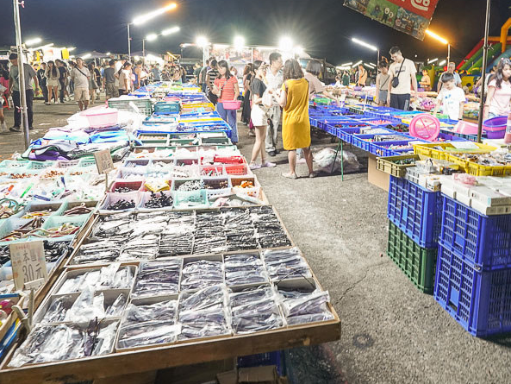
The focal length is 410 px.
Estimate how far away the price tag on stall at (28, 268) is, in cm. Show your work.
Edge pixels: (28, 241), (34, 289)
True size ≈ 22.5 cm
Size in pixels = √((34 − 28)² + (289 − 241)²) = 48 px
Depth = focal length × true size / size in pixels = 410 × 22.5 / 48 = 192.2 cm
